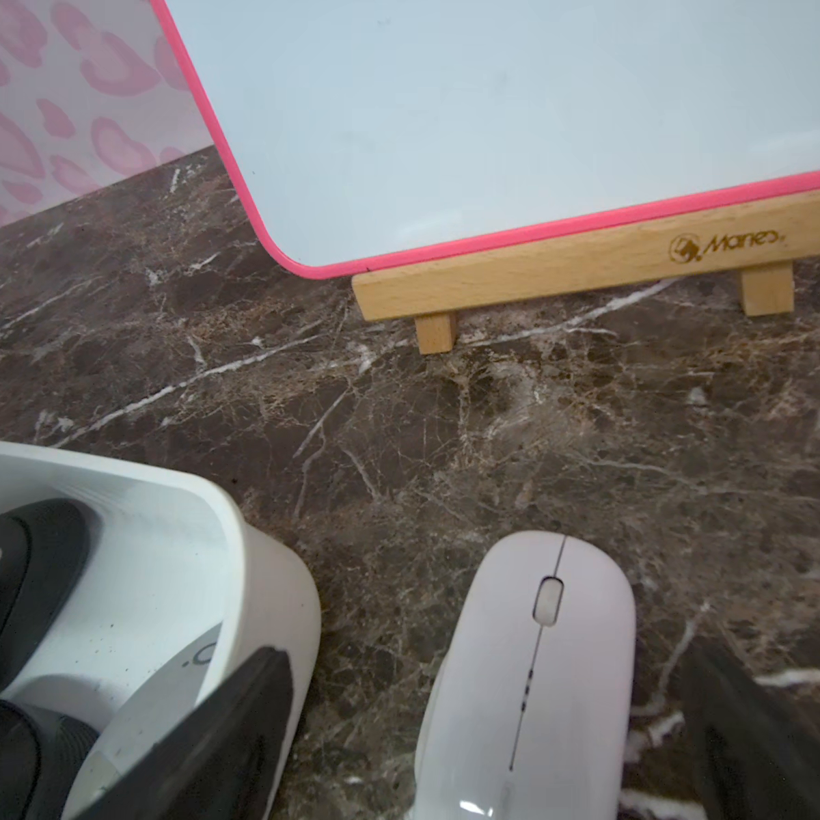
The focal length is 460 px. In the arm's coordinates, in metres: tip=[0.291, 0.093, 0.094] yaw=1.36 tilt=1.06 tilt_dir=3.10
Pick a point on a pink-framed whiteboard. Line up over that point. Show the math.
Pink-framed whiteboard: at (422, 129)
Where the gripper would land: (533, 691)
Gap right in the image ≈ -0.019 m
Gap up in the image ≈ 0.175 m
Image right, in the arm's axes = (cos(yaw), sin(yaw)) = (cos(1.36), sin(1.36)) = (0.209, 0.978)
Image up, in the arm's axes = (-sin(yaw), cos(yaw)) = (-0.978, 0.209)
Move = gap right × image right + gap up × image up = -0.019 × (0.209, 0.978) + 0.175 × (-0.978, 0.209) = (-0.175, 0.018) m
Goal = tip + move = (0.291, 0.093) + (-0.175, 0.018) = (0.116, 0.111) m
Length of the move = √((-0.175)² + 0.018²) = 0.176 m
Lined up before moving (within 0.02 m)? 0.176 ≥ 0.02, so no
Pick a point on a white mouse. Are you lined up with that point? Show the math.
White mouse: at (527, 715)
Where the gripper would land: (533, 691)
Gap right in the image ≈ -0.003 m
Gap up in the image ≈ -0.006 m
Image right, in the arm's axes = (cos(yaw), sin(yaw)) = (cos(1.36), sin(1.36)) = (0.209, 0.978)
Image up, in the arm's axes = (-sin(yaw), cos(yaw)) = (-0.978, 0.209)
Move = gap right × image right + gap up × image up = -0.003 × (0.209, 0.978) + (-0.006) × (-0.978, 0.209) = (0.005, -0.004) m
Goal = tip + move = (0.291, 0.093) + (0.005, -0.004) = (0.296, 0.089) m
Length of the move = √(0.005² + (-0.004)²) = 0.006 m
Lined up (within 0.02 m)? 0.006 < 0.02, so yes
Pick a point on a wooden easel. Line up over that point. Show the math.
Wooden easel: at (750, 237)
Where the gripper would land: (533, 691)
Gap right in the image ≈ 0.090 m
Gap up in the image ≈ 0.127 m
Image right, in the arm's axes = (cos(yaw), sin(yaw)) = (cos(1.36), sin(1.36)) = (0.209, 0.978)
Image up, in the arm's axes = (-sin(yaw), cos(yaw)) = (-0.978, 0.209)
Move = gap right × image right + gap up × image up = 0.090 × (0.209, 0.978) + 0.127 × (-0.978, 0.209) = (-0.105, 0.115) m
Goal = tip + move = (0.291, 0.093) + (-0.105, 0.115) = (0.186, 0.208) m
Length of the move = √((-0.105)² + 0.115²) = 0.156 m
Lined up before moving (within 0.02 m)? 0.156 ≥ 0.02, so no
